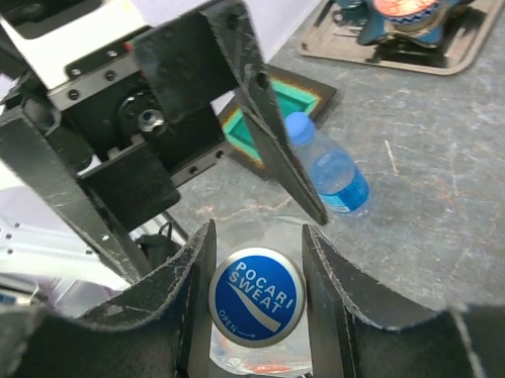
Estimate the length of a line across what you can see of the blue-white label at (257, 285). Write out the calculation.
Physical size ≈ 2.5 cm
Edge pixels: (257, 254), (257, 342)
Apparent size = 342 - 254 = 88 px
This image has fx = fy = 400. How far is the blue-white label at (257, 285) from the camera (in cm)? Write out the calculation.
Depth = focal length * physical size / apparent size = 400 * 2.5 / 88 = 11.4 cm
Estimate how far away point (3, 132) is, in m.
0.169
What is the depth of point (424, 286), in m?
0.496
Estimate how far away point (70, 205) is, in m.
0.184
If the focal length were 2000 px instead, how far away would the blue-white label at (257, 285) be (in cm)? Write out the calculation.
Depth = focal length * physical size / apparent size = 2000 * 2.5 / 88 = 56.8 cm
